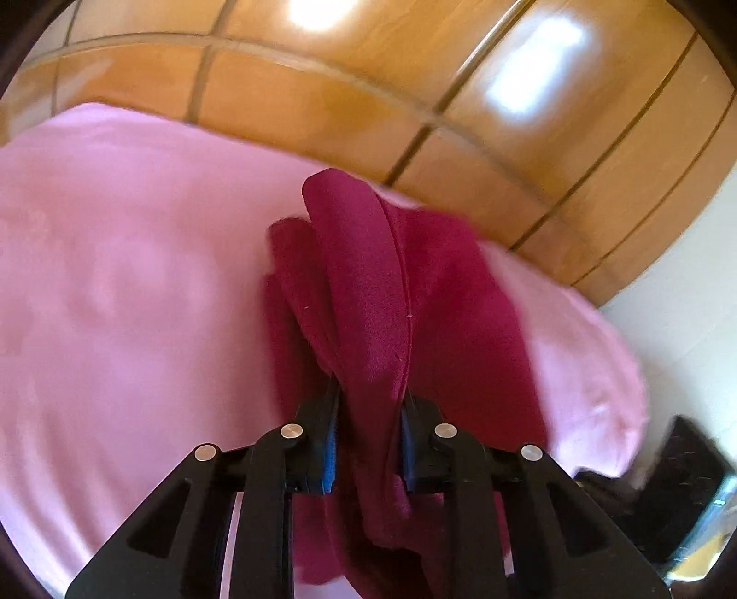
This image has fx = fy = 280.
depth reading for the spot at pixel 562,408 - 0.318 metres.
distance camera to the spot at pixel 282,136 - 0.386 metres.
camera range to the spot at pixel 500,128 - 0.397 metres.
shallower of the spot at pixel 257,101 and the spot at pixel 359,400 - The spot at pixel 359,400.
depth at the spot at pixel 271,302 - 0.193 metres.
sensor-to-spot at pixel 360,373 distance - 0.119 metres.
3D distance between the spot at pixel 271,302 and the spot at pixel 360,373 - 0.103 metres.
